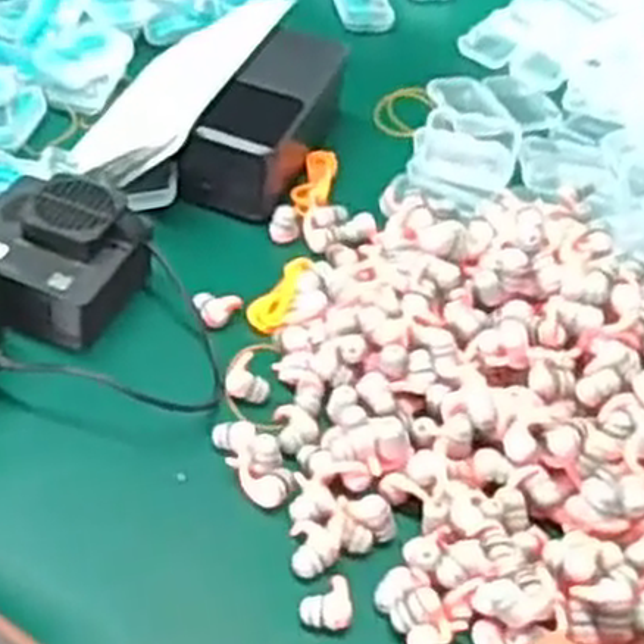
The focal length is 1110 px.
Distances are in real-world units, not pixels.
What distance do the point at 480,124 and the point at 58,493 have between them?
34.9 cm

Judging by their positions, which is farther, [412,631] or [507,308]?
[507,308]

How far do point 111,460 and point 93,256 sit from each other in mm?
101

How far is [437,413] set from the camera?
49.7 cm

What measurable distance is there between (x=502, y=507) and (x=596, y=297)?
10.3 cm

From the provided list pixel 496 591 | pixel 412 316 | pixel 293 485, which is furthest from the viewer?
pixel 412 316

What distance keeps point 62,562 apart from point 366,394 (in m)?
0.153

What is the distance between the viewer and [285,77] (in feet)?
2.050

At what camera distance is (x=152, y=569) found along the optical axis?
0.442 metres

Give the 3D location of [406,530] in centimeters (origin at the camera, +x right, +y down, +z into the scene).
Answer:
(3.5, 8.8, 46.9)

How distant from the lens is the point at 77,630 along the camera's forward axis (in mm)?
417

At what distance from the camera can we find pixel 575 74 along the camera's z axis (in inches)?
29.71

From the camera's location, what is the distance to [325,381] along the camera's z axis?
1.647 feet

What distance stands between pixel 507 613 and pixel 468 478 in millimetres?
77

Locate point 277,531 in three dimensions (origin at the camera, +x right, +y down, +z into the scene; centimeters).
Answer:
(-1.9, 8.7, 45.7)

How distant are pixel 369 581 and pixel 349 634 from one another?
0.089 ft

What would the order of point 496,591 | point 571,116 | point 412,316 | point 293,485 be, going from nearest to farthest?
point 496,591 → point 293,485 → point 412,316 → point 571,116

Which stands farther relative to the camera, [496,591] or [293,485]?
[293,485]

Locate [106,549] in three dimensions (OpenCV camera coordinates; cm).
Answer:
(-8.8, 9.3, 44.6)

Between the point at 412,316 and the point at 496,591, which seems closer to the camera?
the point at 496,591

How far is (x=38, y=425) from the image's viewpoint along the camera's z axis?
48.4 cm

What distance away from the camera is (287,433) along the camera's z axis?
48.8 centimetres

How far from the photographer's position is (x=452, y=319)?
51.7 cm
